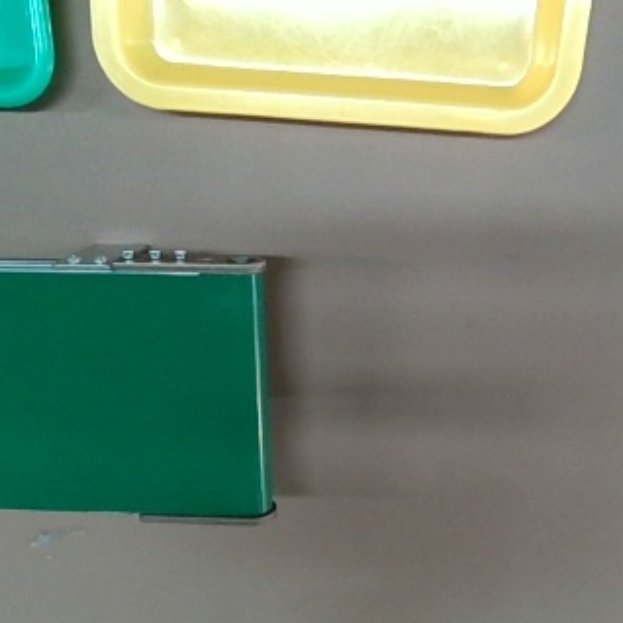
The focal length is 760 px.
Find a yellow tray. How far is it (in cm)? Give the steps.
Location: (383, 14)
Opposite edges: (93, 20), (586, 20)
Apparent size = 586 - 93 = 493 px
Real size ≈ 26.5 cm
Depth = focal length × real size / apparent size = 760 × 26.5 / 493 = 40.9 cm
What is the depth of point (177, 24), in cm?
42.9
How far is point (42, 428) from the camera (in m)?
0.446
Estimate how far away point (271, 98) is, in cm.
42.0
